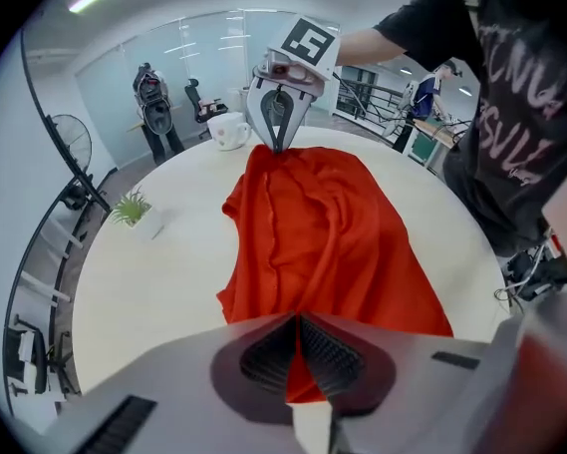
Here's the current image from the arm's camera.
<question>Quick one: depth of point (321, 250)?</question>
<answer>About 0.177 m</answer>
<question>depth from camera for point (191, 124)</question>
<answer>About 2.550 m</answer>
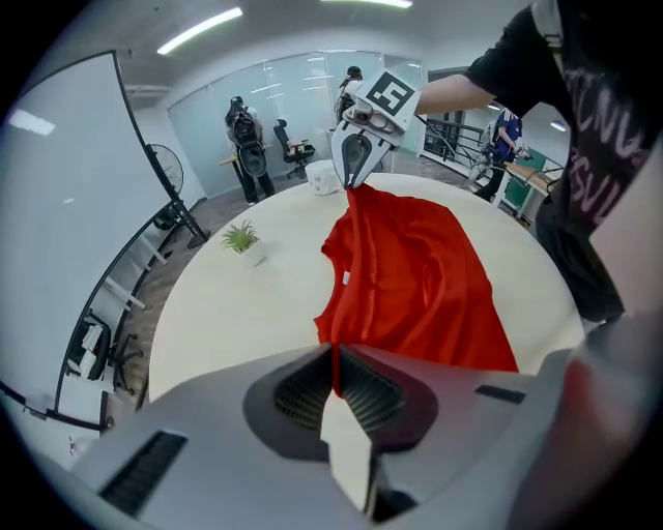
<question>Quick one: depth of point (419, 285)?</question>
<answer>About 0.210 m</answer>
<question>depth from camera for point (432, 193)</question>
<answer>About 0.413 m</answer>
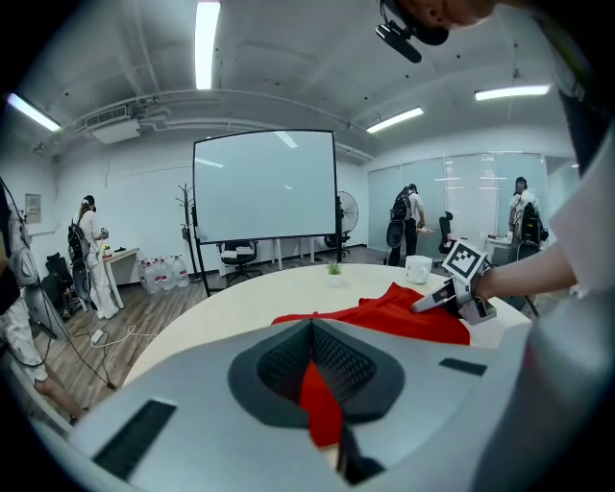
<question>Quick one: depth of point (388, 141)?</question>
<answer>About 3.142 m</answer>
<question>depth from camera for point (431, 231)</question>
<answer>About 2.264 m</answer>
